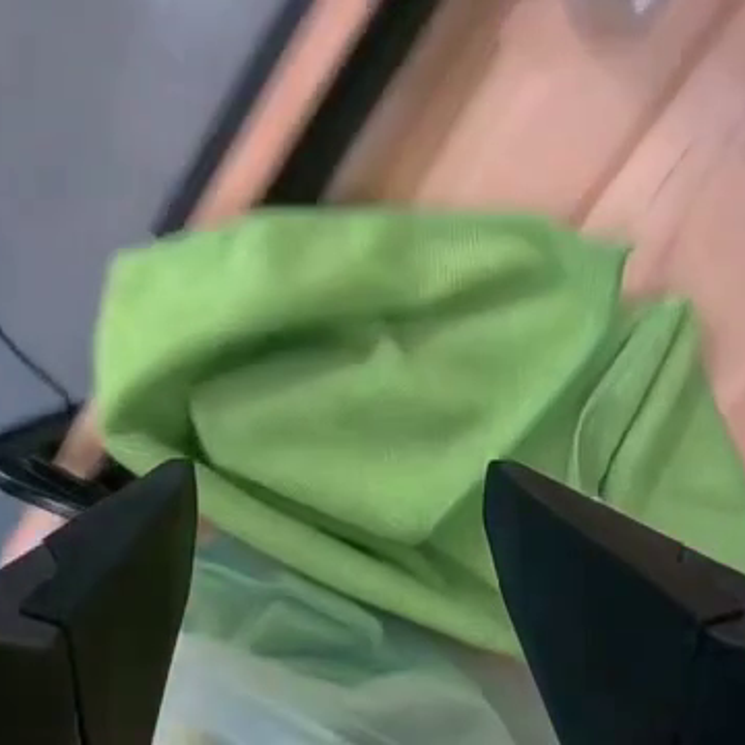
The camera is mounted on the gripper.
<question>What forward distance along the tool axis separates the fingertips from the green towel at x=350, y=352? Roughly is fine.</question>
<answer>16 cm</answer>
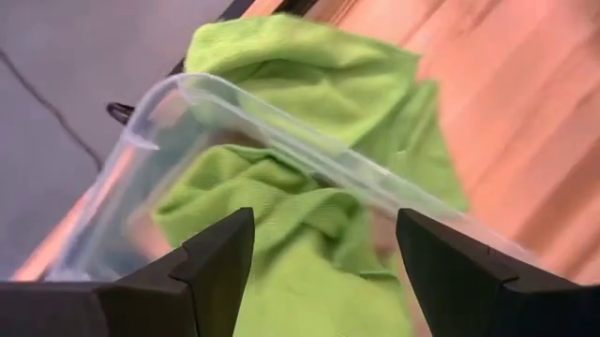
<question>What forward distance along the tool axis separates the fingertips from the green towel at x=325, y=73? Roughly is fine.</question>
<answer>20 cm</answer>
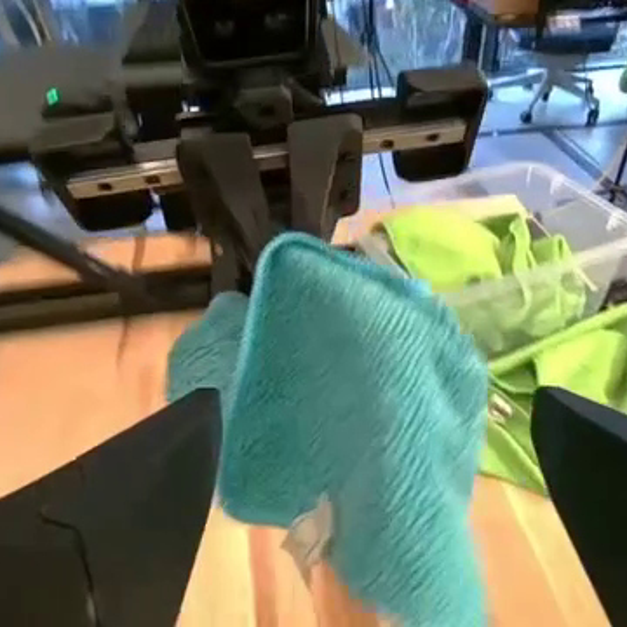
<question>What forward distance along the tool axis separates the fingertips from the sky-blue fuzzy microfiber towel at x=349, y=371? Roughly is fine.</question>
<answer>5 cm</answer>
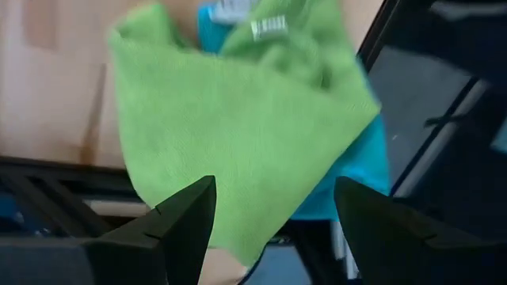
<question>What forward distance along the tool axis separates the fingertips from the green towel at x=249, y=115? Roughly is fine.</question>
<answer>5 cm</answer>
